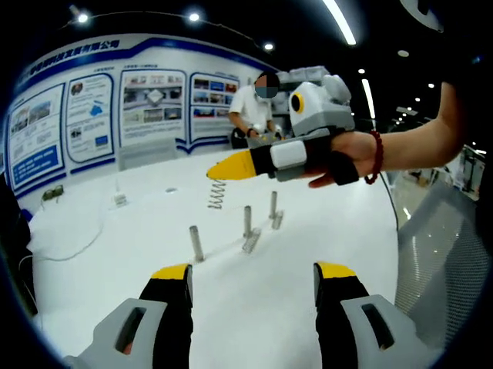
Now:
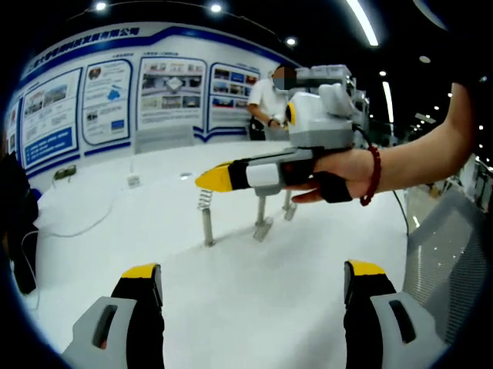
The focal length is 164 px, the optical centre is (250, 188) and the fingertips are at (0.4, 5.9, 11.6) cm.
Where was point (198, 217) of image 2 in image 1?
[187, 233]
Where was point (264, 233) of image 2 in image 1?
[253, 244]
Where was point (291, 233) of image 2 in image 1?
[280, 241]
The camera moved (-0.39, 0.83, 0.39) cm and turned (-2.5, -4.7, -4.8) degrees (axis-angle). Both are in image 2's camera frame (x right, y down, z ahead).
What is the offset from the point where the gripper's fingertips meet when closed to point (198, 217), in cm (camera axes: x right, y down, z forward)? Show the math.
Match in image 1: (187, 233)
Lens distortion: small
Corrected for the turn = (187, 233) rotated by (2.5, 4.7, 4.8) degrees = (199, 220)
Shift in y = 220 - 217 = 3 px, too small to triangulate
Estimated depth ≈ 29.2 cm
Right of the camera ≈ -9.7 cm
Down from the camera ≈ 5.3 cm
Offset = (right, down, depth) - fingertips = (-9.7, 5.3, 29.2) - (0.4, 5.9, 11.6) = (-10.1, -0.6, 17.6) cm
If I closed now, would that point be between the fingertips? no
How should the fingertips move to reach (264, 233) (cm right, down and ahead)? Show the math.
Match in image 1: (253, 244)
Lens distortion: small
Corrected for the turn = (253, 244) rotated by (2.5, 4.7, 4.8) degrees = (262, 237)
Shift in y = 237 - 233 = 4 px, too small to triangulate
Estimated depth ≈ 25.5 cm
Right of the camera ≈ 2.4 cm
Down from the camera ≈ 7.3 cm
Offset = (right, down, depth) - fingertips = (2.4, 7.3, 25.5) - (0.4, 5.9, 11.6) = (2.0, 1.4, 13.9) cm
If I closed now, would that point be between the fingertips? no
